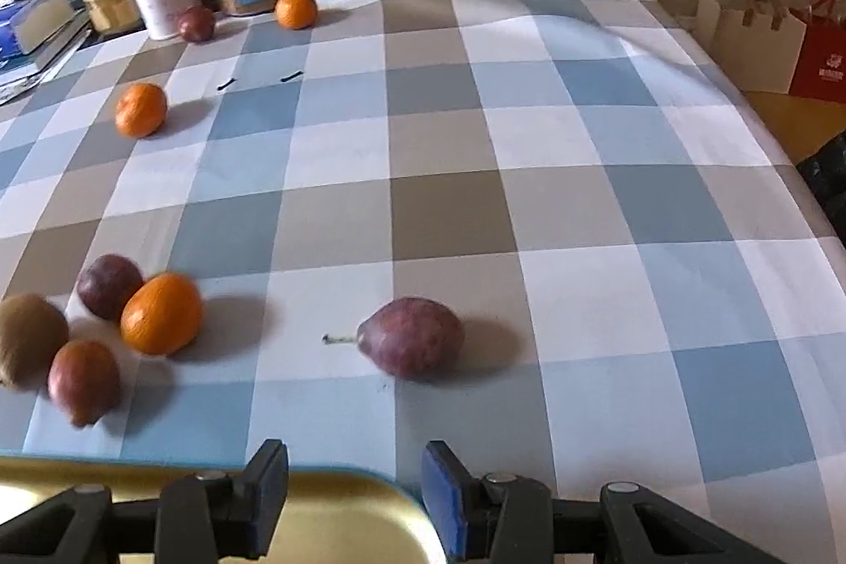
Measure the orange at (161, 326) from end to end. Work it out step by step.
True size ≈ 3.8 cm
Opposite edges: (161, 273), (161, 356)
Size in the image = 356 - 273 = 83 px
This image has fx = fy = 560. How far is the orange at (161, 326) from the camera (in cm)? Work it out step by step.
Distance = focal length · true size / size in the image = 560 · 3.8 / 83 = 25.6 cm
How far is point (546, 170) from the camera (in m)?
0.299
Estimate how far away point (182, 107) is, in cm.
40.3
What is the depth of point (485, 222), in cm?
28.2
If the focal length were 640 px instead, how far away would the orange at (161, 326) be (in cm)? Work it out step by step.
Distance = focal length · true size / size in the image = 640 · 3.8 / 83 = 29.3 cm
